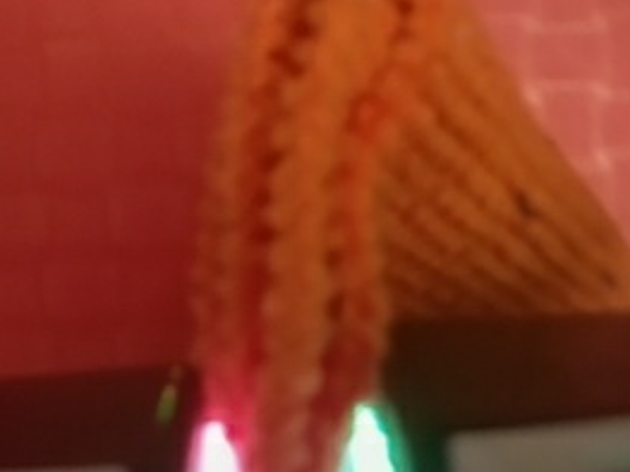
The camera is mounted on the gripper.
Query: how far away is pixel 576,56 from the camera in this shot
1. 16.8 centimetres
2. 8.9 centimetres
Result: 2
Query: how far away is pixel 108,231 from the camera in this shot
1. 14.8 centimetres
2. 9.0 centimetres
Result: 2
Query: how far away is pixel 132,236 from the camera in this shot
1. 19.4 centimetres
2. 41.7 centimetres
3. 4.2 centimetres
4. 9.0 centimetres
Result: 4
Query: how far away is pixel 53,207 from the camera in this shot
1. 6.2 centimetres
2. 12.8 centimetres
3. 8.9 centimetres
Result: 3
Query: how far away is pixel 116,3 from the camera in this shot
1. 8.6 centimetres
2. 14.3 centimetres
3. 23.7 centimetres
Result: 1
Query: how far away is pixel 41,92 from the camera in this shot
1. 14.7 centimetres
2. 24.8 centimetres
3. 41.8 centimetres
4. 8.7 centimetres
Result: 4
